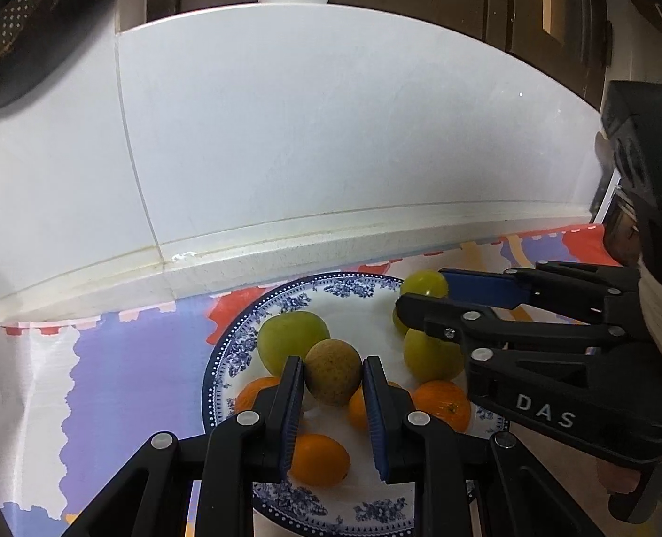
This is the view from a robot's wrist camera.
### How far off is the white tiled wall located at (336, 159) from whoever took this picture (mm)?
Its depth is about 229 mm.

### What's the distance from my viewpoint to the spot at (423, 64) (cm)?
Roughly 19.0 cm from the viewpoint.

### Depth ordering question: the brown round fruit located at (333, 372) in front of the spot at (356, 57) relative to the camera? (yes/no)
yes

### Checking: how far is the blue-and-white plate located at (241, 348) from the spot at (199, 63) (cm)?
21.0 cm or so.

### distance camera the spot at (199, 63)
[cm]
The camera is 14.6 cm from the spot at (199, 63).

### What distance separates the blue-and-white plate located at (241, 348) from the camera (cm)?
Roughly 20.1 cm from the viewpoint.

